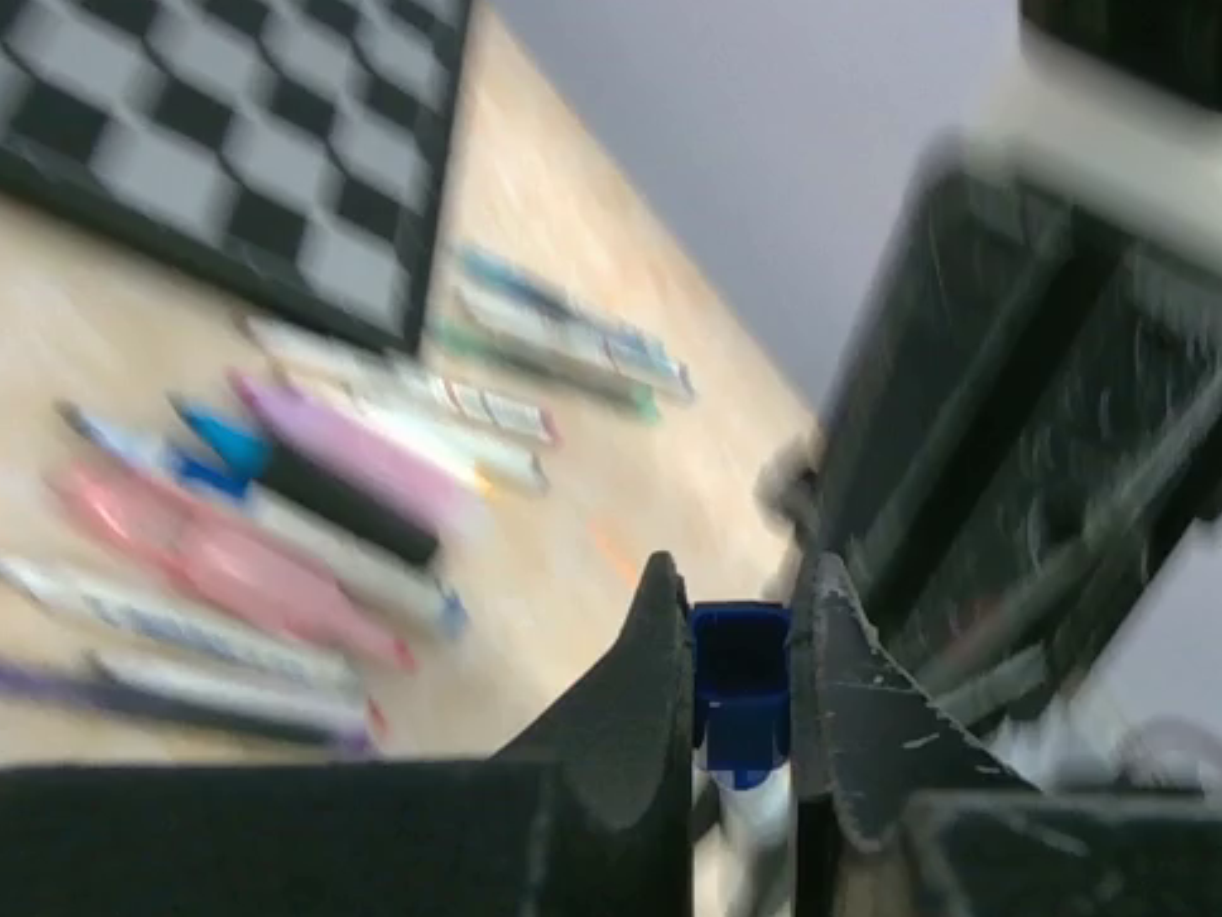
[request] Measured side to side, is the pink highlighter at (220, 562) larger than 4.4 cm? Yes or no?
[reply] No
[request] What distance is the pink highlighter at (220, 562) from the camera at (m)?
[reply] 0.335 m
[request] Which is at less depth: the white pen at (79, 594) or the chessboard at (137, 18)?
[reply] The white pen
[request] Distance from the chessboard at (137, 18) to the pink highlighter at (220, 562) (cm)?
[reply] 21.9 cm
